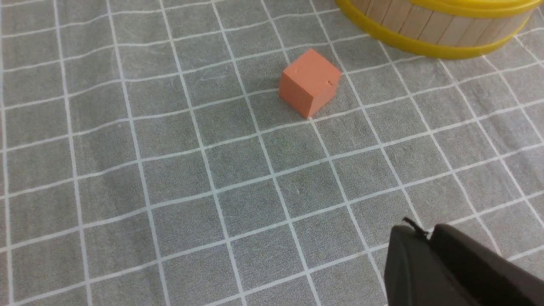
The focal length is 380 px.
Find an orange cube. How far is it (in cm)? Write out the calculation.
Pixel: (310, 82)
Edge pixels: (289, 105), (328, 60)
Apparent size = √((328 − 289)² + (105 − 60)²) = 60 px
Real size ≈ 4.9 cm
Depth = focal length × real size / apparent size = 380 × 4.9 / 60 = 31.0 cm
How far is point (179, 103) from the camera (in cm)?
33.0
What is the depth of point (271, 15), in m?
0.39
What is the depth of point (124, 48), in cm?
34.7
